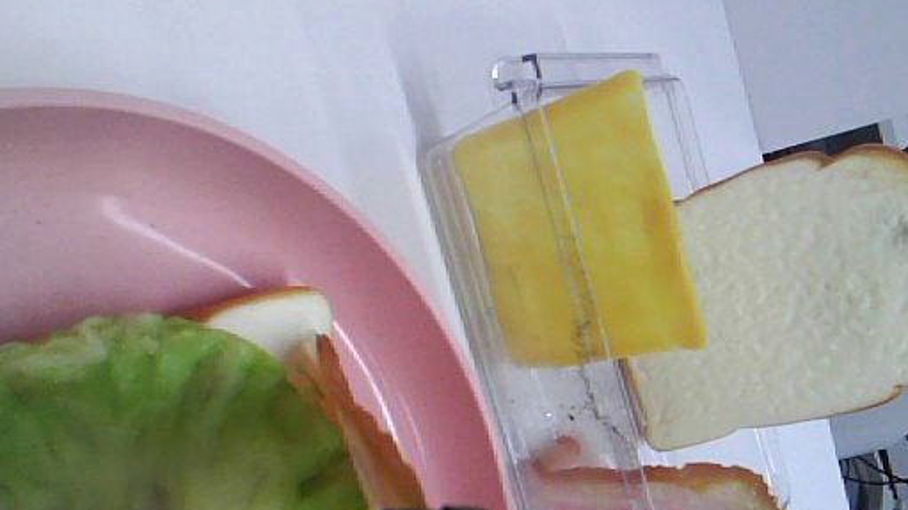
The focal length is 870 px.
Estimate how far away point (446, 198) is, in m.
0.299
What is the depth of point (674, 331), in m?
0.254
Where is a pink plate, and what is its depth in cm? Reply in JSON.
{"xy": [22, 212], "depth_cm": 17.3}
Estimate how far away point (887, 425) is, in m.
1.644
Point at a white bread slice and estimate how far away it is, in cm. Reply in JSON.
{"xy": [830, 263], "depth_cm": 33.6}
